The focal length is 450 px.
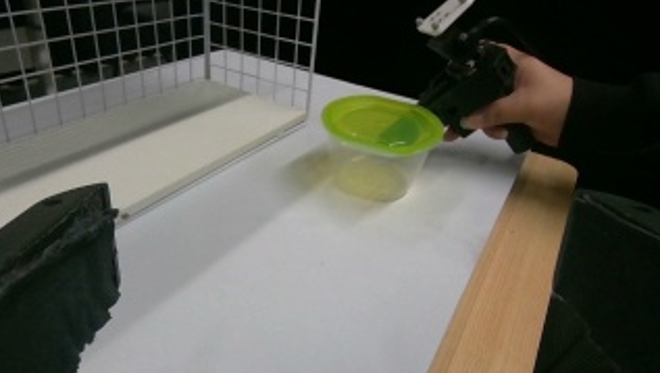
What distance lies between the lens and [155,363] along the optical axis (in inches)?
9.08

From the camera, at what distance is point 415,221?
1.252 ft

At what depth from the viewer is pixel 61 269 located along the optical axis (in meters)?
0.069

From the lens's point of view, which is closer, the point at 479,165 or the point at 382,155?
the point at 382,155

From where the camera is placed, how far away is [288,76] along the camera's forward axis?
0.673m

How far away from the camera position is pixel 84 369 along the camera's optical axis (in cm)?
22.1

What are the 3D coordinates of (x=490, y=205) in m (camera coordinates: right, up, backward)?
(0.144, -0.017, -0.422)

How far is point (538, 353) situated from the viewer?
0.333 metres

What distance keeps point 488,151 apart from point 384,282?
10.81 inches

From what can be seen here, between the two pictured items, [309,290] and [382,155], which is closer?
[309,290]

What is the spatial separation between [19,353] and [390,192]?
355mm

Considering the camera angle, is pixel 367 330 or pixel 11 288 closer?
pixel 11 288

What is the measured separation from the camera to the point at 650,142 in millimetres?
403

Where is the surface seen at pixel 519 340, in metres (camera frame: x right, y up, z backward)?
(0.126, -0.104, -0.313)

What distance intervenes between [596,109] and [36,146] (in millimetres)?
492

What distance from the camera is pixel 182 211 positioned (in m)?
0.350

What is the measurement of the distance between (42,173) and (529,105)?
423mm
